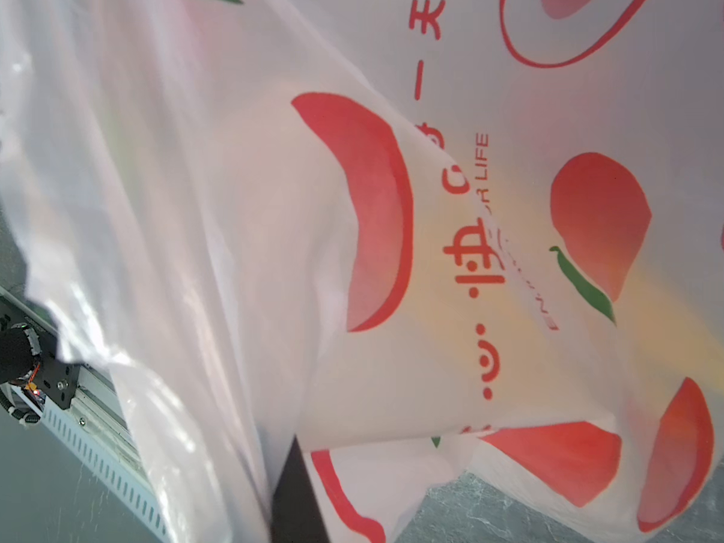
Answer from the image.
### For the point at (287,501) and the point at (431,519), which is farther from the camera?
The point at (431,519) is the more distant one.

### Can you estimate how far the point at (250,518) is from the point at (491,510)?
roughly 305mm

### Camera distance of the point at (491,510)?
I'd say 330mm.

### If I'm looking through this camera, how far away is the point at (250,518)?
Close to 67mm.

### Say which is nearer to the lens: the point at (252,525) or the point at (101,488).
That would be the point at (252,525).

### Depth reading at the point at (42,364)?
It's roughly 465mm from the lens.

